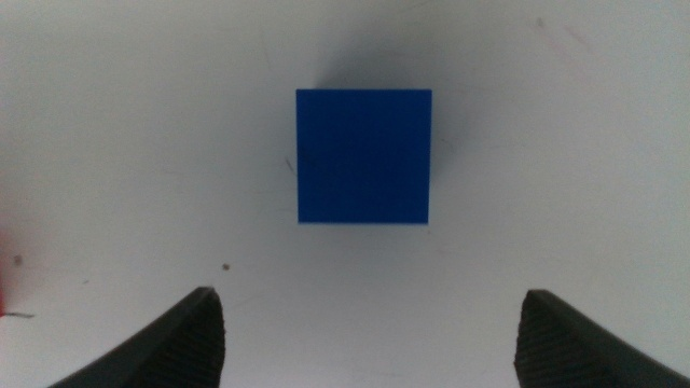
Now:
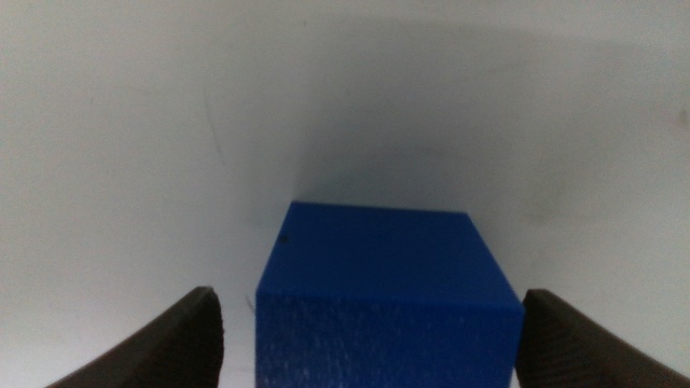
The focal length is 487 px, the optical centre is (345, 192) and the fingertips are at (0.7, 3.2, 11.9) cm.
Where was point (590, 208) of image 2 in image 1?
[495, 83]
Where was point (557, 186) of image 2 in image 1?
[473, 70]
